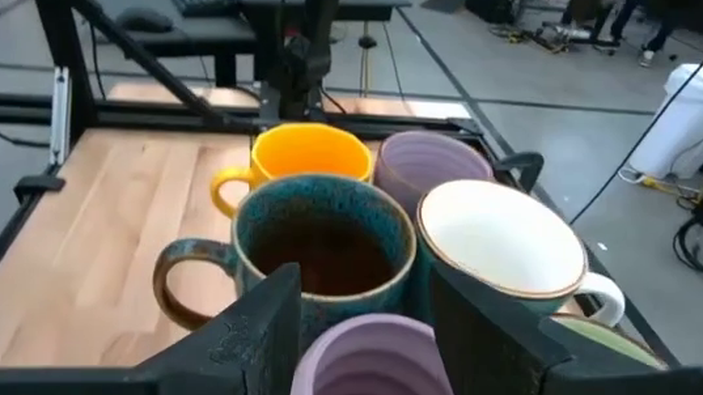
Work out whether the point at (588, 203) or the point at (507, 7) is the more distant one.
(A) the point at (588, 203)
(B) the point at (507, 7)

(B) the point at (507, 7)

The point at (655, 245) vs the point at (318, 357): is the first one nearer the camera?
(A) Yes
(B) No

(B) No

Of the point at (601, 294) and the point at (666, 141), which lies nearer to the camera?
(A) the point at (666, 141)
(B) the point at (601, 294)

(B) the point at (601, 294)

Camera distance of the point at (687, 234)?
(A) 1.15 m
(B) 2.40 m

(B) 2.40 m

